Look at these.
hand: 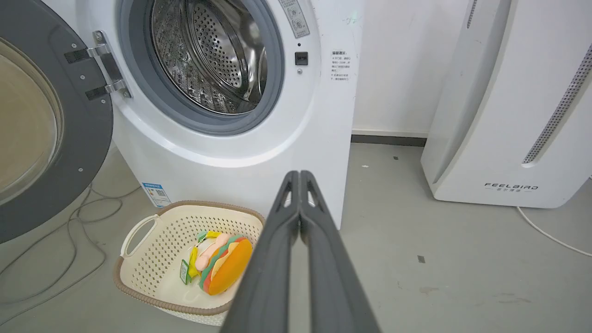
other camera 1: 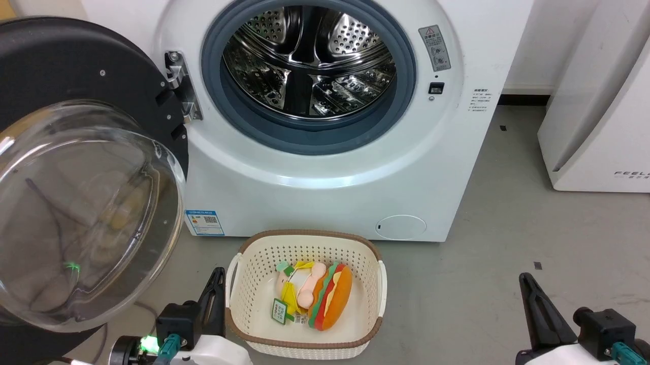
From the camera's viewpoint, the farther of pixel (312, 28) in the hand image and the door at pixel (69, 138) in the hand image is the door at pixel (69, 138) in the hand image.
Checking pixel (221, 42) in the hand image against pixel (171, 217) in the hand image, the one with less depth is pixel (171, 217) in the hand image.
